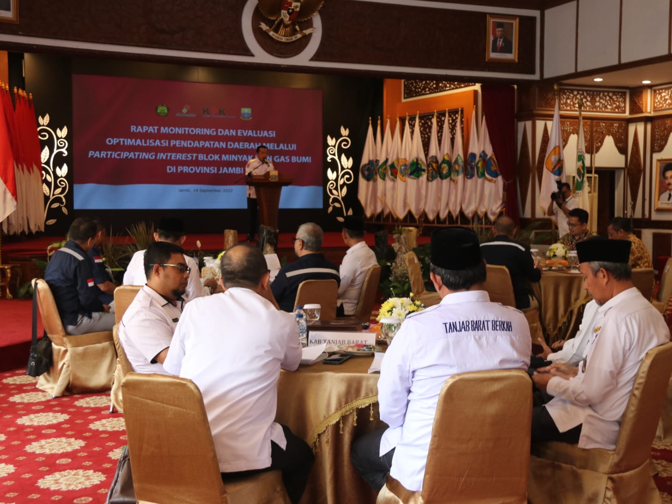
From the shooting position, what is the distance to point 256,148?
44.8 ft

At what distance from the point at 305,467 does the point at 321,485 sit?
268mm

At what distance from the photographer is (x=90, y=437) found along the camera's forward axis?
15.0 feet

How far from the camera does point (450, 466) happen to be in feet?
7.91

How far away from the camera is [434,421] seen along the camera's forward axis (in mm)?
2371

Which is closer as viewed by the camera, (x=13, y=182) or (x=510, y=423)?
(x=510, y=423)

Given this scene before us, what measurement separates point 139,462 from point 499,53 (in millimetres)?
10424

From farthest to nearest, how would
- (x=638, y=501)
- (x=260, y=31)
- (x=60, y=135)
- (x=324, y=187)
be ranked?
(x=324, y=187)
(x=60, y=135)
(x=260, y=31)
(x=638, y=501)

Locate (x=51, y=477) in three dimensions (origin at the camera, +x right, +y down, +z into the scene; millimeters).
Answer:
(-1534, 1217, 3902)

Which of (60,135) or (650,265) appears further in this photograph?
(60,135)

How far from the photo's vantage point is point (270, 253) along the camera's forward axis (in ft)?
22.4

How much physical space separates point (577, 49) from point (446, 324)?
32.9 feet

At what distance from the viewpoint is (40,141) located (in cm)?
1234

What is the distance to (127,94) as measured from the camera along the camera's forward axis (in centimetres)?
1278

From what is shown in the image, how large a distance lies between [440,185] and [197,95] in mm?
4743

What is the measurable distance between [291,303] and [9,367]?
2.99 meters

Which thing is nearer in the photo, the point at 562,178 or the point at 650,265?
the point at 650,265

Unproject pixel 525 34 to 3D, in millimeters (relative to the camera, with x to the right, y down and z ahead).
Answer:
(3103, -3572, 11771)

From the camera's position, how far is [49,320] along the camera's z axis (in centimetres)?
556

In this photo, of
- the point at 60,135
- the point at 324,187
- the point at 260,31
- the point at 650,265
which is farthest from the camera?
the point at 324,187

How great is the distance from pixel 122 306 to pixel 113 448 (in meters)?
0.97

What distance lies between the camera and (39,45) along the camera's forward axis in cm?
923

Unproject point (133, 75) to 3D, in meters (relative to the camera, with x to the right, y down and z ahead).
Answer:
(-3.67, -3.21, 13.12)
